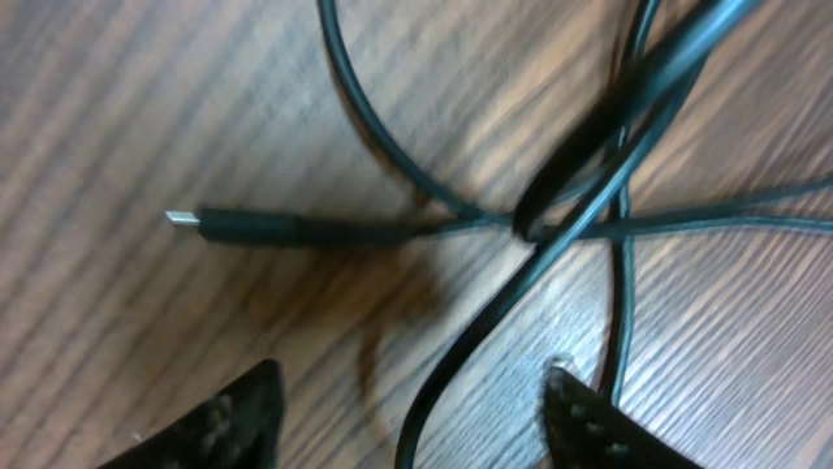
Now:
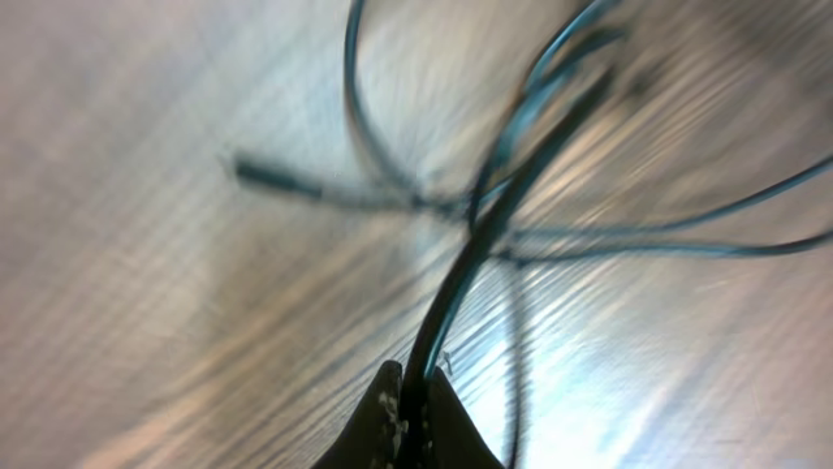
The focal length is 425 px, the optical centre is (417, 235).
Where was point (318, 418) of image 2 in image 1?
out of view
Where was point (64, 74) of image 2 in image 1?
out of view
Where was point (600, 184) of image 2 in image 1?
[707, 162]
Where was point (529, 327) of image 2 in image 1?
[618, 388]
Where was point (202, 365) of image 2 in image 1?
out of view
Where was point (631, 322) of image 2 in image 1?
[764, 357]
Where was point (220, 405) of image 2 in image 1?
out of view
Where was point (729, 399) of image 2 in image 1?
out of view
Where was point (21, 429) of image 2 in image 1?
out of view
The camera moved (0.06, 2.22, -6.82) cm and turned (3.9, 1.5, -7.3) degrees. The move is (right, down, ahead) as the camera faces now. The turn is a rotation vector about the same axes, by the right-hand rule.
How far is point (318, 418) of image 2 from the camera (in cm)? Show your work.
In image 1: out of view, so can't triangulate
Estimated depth ≈ 18.8 cm
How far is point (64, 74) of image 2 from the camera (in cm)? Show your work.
In image 1: out of view, so can't triangulate
Estimated depth ≈ 16.1 cm
